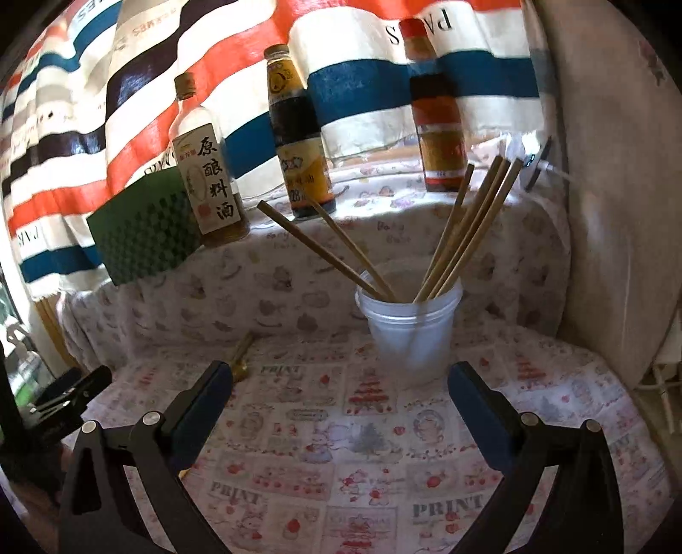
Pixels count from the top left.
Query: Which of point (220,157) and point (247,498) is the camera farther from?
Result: point (220,157)
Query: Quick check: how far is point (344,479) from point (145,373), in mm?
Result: 370
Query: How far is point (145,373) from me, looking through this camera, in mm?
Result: 334
